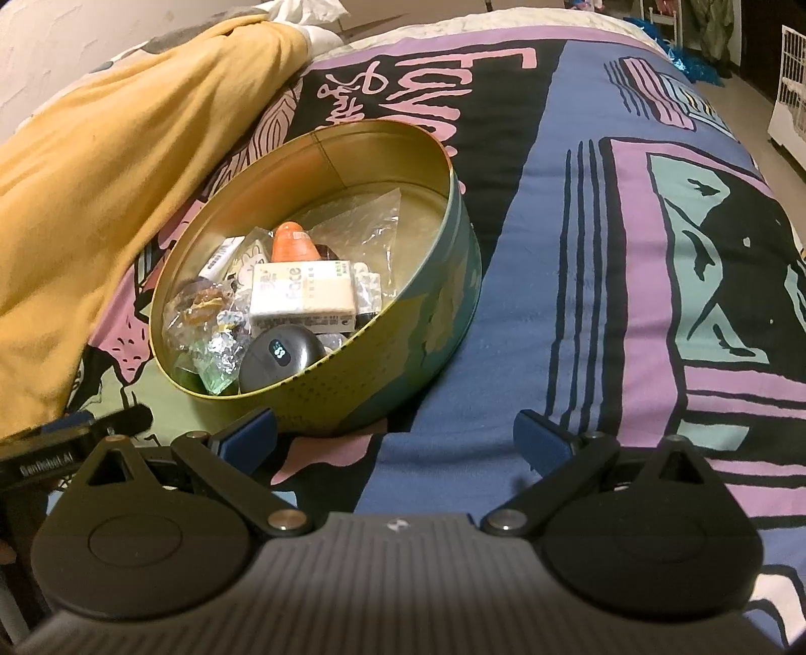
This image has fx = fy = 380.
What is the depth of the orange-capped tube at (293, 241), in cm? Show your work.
Physical size ≈ 3.7 cm
Edges: (273, 241), (313, 241)
Size in the image = 313 − 273 = 40 px
Depth = focal length × physical size / size in the image = 380 × 3.7 / 40 = 35.1 cm
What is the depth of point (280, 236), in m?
0.333
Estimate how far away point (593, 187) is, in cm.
27.7
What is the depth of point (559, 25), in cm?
50.3
